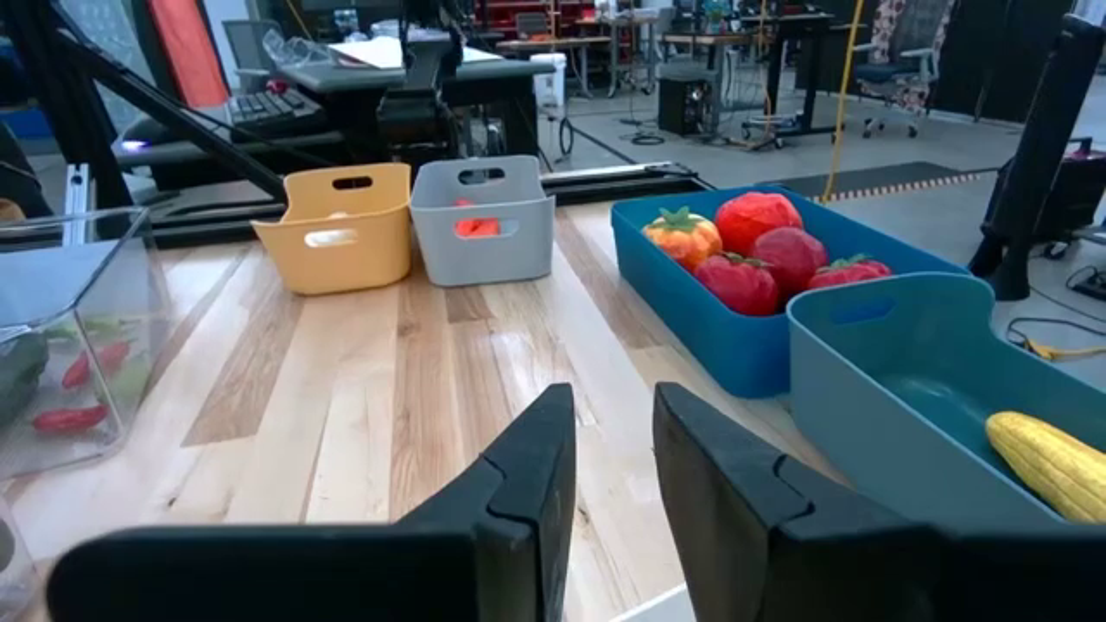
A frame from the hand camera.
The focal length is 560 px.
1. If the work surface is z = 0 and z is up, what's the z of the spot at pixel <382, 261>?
The spot at pixel <382, 261> is 29 millimeters above the work surface.
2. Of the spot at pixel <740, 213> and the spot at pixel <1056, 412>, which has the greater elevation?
Of the spot at pixel <740, 213> and the spot at pixel <1056, 412>, the spot at pixel <740, 213> is higher.
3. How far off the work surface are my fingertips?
To bring its tips level with the work surface, the hand must descend 166 millimeters.
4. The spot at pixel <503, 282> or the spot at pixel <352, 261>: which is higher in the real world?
Of the spot at pixel <503, 282> and the spot at pixel <352, 261>, the spot at pixel <352, 261> is higher.
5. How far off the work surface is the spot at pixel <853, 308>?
Measured up from the work surface, the spot at pixel <853, 308> is at 65 millimeters.
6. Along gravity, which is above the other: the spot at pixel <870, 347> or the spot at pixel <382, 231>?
The one that's higher is the spot at pixel <382, 231>.
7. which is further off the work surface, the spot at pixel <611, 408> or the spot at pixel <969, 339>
Of the spot at pixel <611, 408> and the spot at pixel <969, 339>, the spot at pixel <969, 339> is higher.
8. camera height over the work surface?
The lens's height over the work surface is 235 millimeters.
